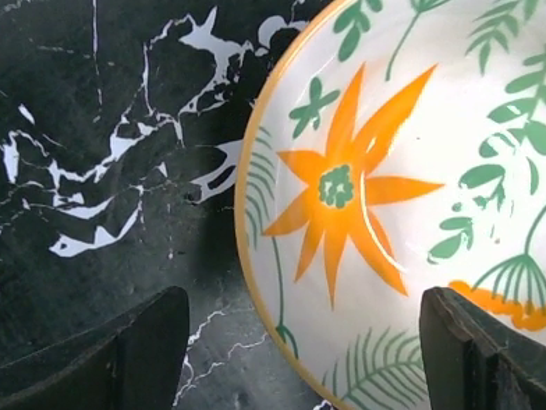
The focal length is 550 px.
<question>What is the distance between the camera and the point at x=185, y=112? Give it in centimeters.</question>
<answer>about 18.0 centimeters</answer>
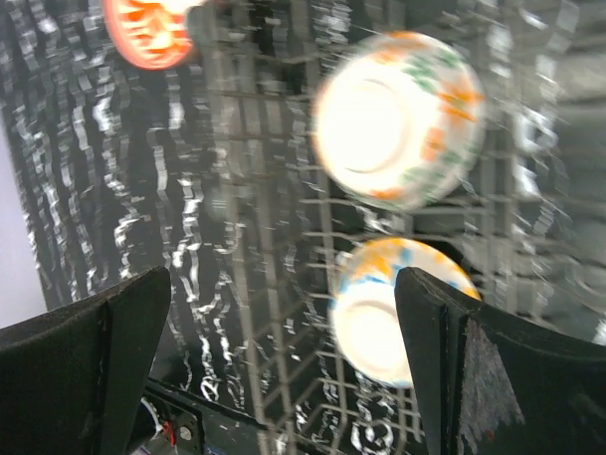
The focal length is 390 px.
<question>What is the distance between the camera and the point at x=188, y=376? Give it in centimeters.</question>
<answer>about 49.8 centimeters</answer>
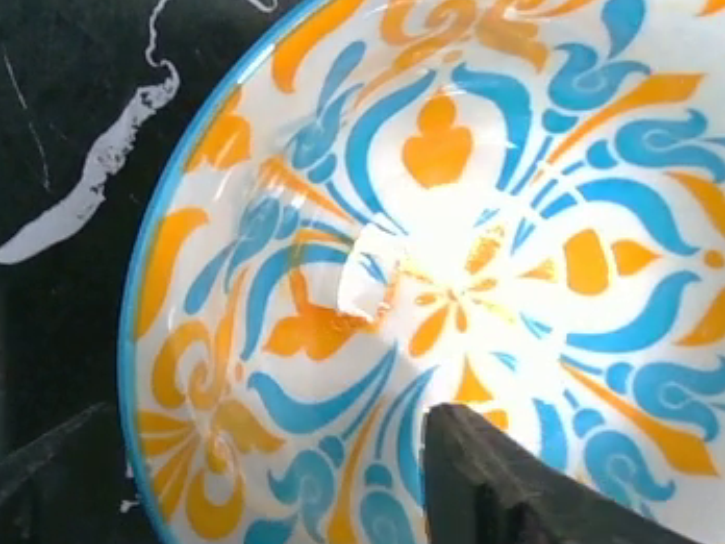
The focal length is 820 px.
<question>What is the distance between the camera and the point at x=242, y=267? Give it in centimeters.</question>
<answer>about 13.1 centimeters</answer>
